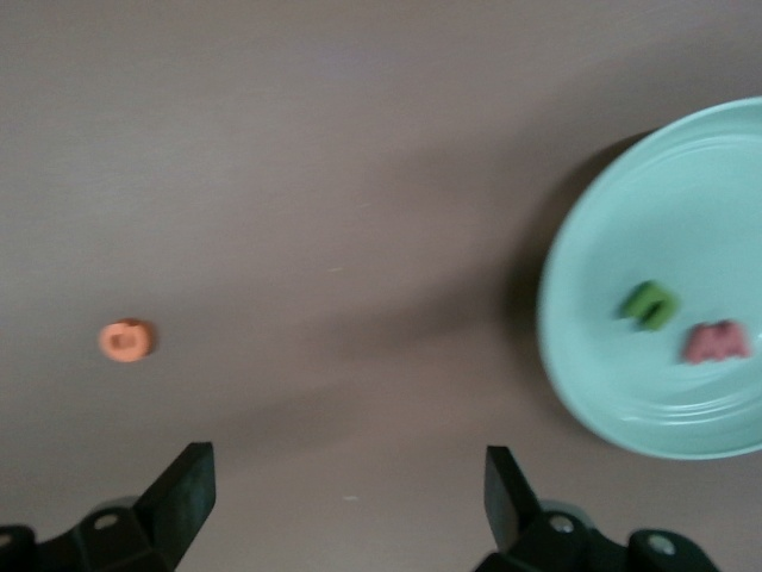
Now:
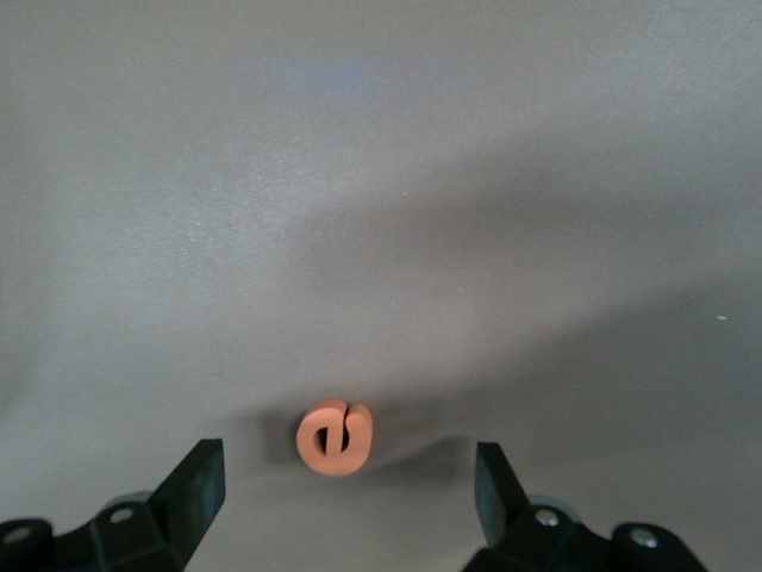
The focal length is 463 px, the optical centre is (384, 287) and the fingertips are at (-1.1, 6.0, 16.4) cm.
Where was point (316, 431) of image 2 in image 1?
[111, 336]
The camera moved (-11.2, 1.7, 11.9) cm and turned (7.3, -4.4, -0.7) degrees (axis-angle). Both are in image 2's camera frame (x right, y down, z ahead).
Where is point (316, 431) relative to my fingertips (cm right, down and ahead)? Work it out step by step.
In image 1: (111, 336)
Lens distortion: small
With the camera's turn undone = (111, 336) rotated by (-7.3, 4.4, 0.7) degrees = (151, 390)
Disparity in x = 151 - 316 = -165 px
Pixels from centre = 151 - 384 = -233 px
Depth = (focal length × move right - pixels from centre × move ahead) / disparity = (463 × (-11.2) - (-233) × 11.9) / (-165) = (-5185.6 - (-2772.7)) / (-165) = -2412.9 / (-165) = 14.6 cm
Right of the camera = (x - centre x) × depth / focal length = (316 - 384) × 14.6 / 463 = -2.1 cm
Down from the camera = (y - centre y) × depth / focal length = (431 - 287) × 14.6 / 463 = 4.5 cm
From the fingertips = (right, down, depth) - fingertips = (-2.1, 4.5, 14.6) - (-1.1, 6.0, 16.4) = (-1.0, -1.5, -1.8) cm
If I closed now, would that point be between the fingertips? maybe
